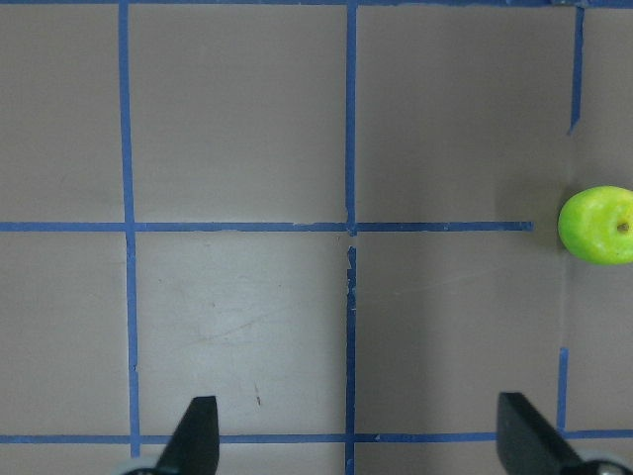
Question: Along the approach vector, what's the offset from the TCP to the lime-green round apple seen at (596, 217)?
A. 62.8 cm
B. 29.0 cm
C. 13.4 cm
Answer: B

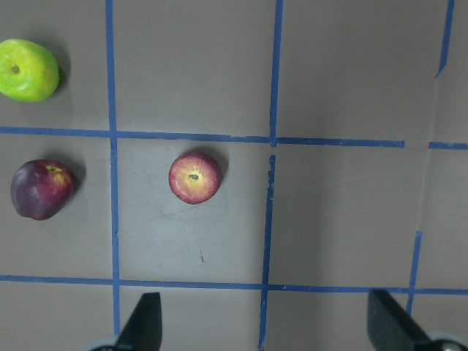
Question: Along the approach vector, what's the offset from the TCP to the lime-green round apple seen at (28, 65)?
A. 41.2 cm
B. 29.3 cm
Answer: B

